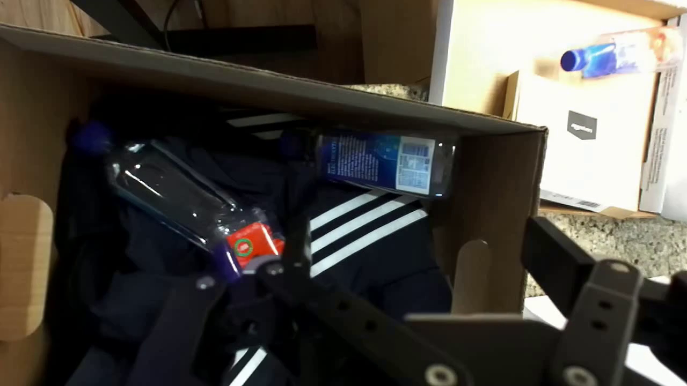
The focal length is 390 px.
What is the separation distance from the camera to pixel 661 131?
0.650m

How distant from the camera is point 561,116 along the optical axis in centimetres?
57.1

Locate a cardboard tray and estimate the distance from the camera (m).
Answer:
[493,42], 0.563 m

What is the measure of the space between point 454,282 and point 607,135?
408 millimetres

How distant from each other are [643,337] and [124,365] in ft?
1.260

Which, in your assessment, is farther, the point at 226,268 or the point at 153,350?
the point at 226,268

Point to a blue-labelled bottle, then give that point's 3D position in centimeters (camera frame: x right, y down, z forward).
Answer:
(378, 161), at (3.0, -3.1, 36.6)

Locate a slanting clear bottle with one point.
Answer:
(161,185)

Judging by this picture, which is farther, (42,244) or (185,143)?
(185,143)

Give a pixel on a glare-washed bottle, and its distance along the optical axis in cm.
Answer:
(622, 56), 59.1 cm

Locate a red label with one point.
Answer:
(255, 241)

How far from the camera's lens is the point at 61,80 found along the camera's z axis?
1.076 ft

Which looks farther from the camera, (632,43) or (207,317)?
(632,43)

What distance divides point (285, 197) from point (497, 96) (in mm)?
357

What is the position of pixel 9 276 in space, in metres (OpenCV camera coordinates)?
(-0.233, 0.057, 0.273)

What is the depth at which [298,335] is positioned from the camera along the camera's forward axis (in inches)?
3.91

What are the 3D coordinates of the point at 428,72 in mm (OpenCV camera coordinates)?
(177, -261, 847)

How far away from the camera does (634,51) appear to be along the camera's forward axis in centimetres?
59.9

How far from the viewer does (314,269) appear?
1.231 feet

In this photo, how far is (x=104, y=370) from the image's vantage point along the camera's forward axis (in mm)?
338

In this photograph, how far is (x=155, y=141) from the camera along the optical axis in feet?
1.217

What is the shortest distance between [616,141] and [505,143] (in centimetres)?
37.3
